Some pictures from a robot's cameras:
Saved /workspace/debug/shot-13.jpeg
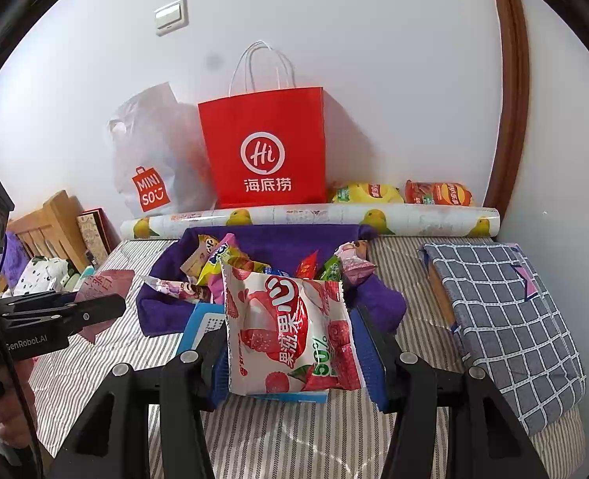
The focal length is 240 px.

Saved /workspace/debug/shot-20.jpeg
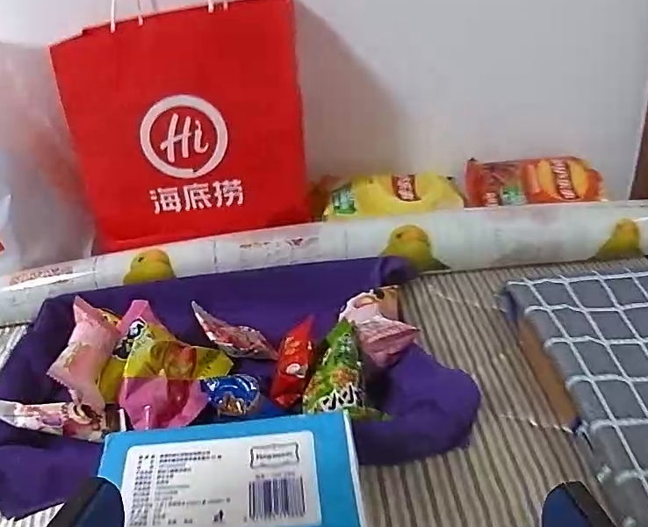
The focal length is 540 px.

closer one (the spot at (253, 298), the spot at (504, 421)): spot at (504, 421)
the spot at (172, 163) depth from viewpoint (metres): 0.510
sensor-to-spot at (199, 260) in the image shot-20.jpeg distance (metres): 0.504
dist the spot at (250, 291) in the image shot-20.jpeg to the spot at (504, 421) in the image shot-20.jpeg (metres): 0.257
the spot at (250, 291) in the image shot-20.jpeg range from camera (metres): 0.506
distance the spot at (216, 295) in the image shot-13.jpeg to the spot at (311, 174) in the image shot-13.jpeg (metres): 0.274
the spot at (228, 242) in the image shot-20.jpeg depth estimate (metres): 0.508
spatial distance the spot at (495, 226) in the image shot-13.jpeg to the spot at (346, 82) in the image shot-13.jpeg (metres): 0.439
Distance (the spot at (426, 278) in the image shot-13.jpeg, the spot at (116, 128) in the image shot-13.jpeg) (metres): 0.647
